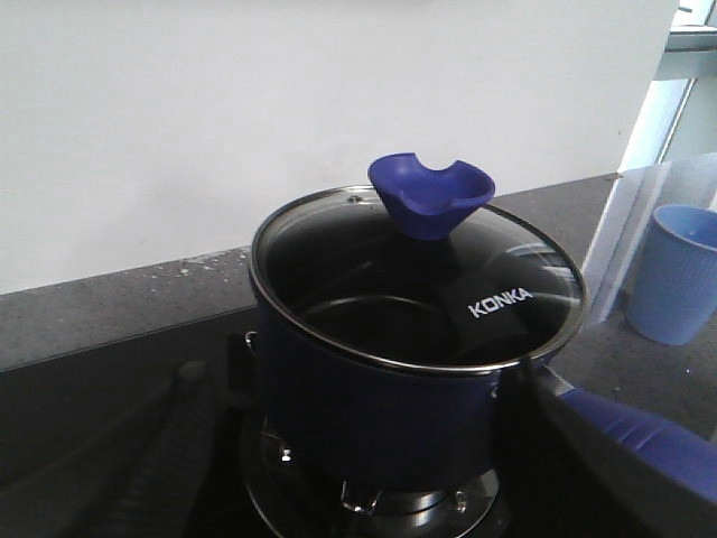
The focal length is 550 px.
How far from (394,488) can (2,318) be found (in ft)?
1.14

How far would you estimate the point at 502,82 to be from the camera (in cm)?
62.9

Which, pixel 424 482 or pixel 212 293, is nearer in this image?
pixel 424 482

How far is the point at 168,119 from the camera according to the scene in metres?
0.46

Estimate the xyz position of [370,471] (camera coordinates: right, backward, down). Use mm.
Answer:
(5, -257, 106)

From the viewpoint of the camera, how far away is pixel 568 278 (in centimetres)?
27.7

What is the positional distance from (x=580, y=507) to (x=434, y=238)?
20.0 centimetres

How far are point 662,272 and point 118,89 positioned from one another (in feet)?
1.53

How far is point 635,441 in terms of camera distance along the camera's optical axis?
22.8cm

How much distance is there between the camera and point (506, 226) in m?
0.31

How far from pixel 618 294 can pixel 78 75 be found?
509mm

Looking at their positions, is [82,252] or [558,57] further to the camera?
[558,57]

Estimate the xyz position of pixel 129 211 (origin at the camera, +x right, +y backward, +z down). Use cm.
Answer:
(-19.9, -47.9, -2.9)

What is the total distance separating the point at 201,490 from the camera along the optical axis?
0.33 metres

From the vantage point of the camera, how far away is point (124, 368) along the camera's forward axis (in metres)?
0.40

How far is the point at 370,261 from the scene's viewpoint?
0.917 feet

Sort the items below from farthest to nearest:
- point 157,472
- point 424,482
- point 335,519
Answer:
point 335,519
point 424,482
point 157,472

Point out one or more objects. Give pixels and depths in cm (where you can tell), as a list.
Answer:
- pot (381, 405): 23.2 cm
- blue knob (431, 193): 27.3 cm
- glass lid (448, 296)
